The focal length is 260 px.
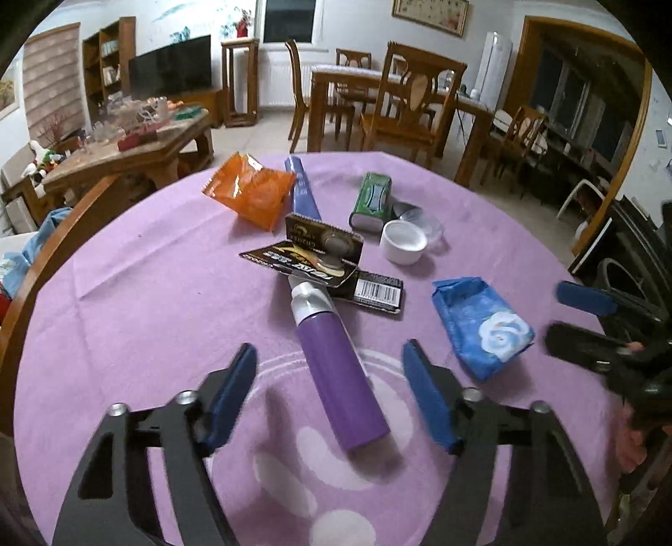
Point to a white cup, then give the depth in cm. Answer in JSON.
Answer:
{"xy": [403, 242], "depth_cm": 21.1}

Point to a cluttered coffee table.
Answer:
(126,143)

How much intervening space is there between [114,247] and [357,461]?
25.7cm

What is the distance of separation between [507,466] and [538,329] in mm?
124

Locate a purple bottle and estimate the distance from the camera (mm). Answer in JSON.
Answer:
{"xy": [340, 378], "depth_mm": 113}

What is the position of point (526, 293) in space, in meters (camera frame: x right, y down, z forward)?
(0.185, 0.012, 0.196)

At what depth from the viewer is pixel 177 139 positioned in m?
1.227

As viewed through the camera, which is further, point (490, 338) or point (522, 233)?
point (522, 233)

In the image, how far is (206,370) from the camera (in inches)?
5.26

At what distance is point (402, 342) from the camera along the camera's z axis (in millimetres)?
160

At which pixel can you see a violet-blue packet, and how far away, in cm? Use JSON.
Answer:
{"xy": [300, 189], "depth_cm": 23.6}

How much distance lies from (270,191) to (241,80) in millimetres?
3355

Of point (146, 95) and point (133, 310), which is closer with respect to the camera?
point (133, 310)

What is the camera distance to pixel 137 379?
0.120 meters

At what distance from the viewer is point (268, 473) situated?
0.334ft

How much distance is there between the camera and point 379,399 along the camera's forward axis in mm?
134

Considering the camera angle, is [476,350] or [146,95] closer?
[476,350]

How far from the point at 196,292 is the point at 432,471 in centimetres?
18.9

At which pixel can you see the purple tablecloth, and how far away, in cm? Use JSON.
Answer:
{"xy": [147, 294], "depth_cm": 15.9}

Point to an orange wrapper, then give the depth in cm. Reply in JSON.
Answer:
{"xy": [250, 191], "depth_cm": 20.1}

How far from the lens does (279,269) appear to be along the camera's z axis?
141 millimetres

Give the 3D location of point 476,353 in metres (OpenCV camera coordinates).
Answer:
(0.089, 0.044, 0.137)

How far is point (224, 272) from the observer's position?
182mm
